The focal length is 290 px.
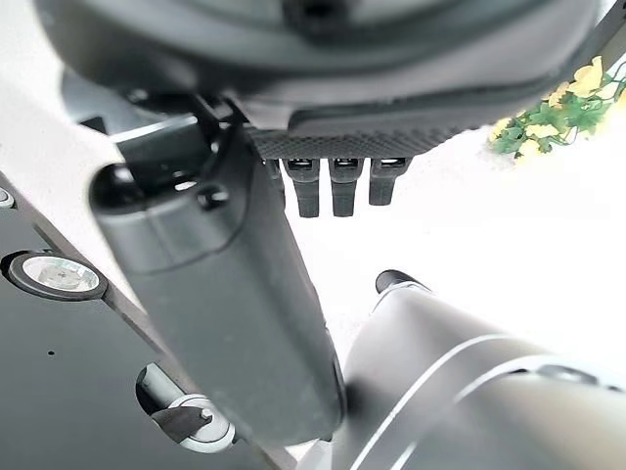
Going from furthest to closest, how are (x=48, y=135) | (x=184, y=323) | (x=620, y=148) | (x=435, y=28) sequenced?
(x=48, y=135) → (x=620, y=148) → (x=184, y=323) → (x=435, y=28)

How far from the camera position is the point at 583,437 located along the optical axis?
0.064 m

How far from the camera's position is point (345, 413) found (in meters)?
0.100

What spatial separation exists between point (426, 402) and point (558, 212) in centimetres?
54.2

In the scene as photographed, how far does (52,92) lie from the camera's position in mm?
837

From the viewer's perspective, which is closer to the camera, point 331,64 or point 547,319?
point 331,64

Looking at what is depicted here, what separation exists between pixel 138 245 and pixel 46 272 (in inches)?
33.53

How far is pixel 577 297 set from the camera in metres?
0.461

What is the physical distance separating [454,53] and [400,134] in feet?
0.087

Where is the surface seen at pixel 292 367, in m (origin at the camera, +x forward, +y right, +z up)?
(0.079, -0.005, -0.034)

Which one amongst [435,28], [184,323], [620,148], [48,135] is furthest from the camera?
[48,135]

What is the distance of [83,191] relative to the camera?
0.762m

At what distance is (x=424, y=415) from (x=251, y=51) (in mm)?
92

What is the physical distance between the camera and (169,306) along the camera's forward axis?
65 millimetres

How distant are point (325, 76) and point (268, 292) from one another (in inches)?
1.80

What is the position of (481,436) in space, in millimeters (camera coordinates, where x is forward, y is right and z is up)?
(67, 39, -44)

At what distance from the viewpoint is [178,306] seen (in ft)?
0.212

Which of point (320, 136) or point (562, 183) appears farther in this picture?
point (562, 183)

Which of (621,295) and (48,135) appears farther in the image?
(48,135)

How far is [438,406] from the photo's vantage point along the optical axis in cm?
7.8

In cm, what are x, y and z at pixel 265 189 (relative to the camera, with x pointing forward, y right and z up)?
(6.8, -1.1, 1.2)

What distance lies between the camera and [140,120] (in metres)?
0.055

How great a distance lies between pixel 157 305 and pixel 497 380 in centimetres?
8.6
